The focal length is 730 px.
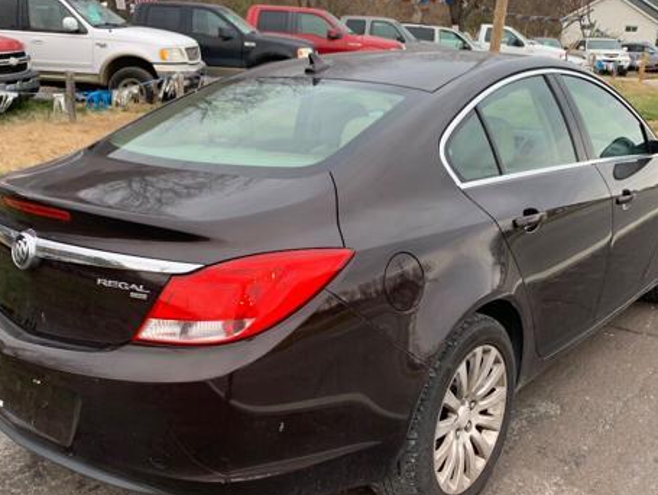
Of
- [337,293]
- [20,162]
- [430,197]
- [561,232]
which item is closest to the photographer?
[337,293]

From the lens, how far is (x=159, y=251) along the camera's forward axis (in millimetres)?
1997

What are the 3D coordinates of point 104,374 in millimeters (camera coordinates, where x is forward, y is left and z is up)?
(2011, 620, -350)

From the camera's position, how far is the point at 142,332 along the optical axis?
6.58ft

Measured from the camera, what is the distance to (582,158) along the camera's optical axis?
3444 millimetres

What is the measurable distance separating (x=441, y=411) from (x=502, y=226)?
0.72 meters

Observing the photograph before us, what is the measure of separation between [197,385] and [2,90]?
9.39 meters

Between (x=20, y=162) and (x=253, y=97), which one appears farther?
(x=20, y=162)

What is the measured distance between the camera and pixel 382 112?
8.91 feet

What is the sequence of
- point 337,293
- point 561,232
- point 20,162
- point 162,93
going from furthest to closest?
point 162,93
point 20,162
point 561,232
point 337,293

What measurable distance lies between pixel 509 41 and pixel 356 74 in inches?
1004

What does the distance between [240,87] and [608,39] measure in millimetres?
38899

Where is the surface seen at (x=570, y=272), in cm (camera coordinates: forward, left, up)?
(316, -103, -11)

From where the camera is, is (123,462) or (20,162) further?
(20,162)

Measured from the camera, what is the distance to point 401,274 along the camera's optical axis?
2.24 m

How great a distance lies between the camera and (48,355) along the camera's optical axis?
2134 millimetres

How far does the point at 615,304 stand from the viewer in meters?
3.77

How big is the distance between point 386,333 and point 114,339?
79 cm

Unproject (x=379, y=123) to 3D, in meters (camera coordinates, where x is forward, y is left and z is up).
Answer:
(2.61, -0.18, 0.44)

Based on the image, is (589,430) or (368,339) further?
(589,430)

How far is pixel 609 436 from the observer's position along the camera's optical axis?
3246mm

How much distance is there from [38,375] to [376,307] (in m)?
1.03

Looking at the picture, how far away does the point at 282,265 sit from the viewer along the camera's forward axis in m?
2.00
